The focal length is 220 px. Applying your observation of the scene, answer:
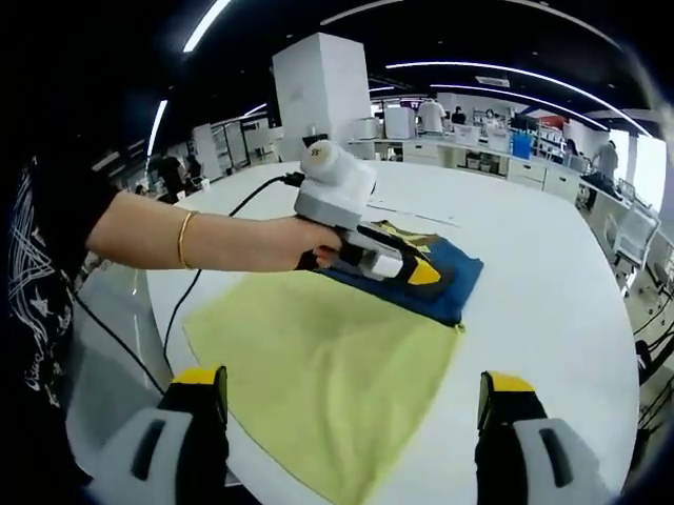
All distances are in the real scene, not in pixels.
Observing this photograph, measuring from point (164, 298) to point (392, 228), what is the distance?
528mm

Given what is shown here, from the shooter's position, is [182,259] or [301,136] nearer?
[182,259]

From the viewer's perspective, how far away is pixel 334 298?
0.316 meters

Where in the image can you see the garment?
[454,287]

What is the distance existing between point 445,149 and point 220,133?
6.050 m

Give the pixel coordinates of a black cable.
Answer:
(187, 294)

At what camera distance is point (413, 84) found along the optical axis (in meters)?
4.600

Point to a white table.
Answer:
[549, 274]

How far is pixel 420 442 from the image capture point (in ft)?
0.489

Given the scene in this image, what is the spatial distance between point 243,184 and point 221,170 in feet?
18.371

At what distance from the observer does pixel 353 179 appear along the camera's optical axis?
193 millimetres

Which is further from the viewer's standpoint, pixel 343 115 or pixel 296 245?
pixel 343 115

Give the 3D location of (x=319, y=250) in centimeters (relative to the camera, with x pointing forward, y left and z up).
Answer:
(23.3, 3.1, 2.0)

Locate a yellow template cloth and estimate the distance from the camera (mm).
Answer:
(325,368), 227 mm

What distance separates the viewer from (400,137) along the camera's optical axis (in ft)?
7.047

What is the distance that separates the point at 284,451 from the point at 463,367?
0.204 meters

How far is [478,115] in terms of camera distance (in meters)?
4.327

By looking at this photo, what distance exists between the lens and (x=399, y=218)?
0.504 m

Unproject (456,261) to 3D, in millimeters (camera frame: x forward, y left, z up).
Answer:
(340, -179, 14)

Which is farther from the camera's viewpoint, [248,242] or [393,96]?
[393,96]

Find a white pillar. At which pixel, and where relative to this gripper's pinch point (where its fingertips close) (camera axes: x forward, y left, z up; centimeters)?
(322, 89), offset (205.7, 35.7, 241.8)

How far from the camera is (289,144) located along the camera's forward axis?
2.935m
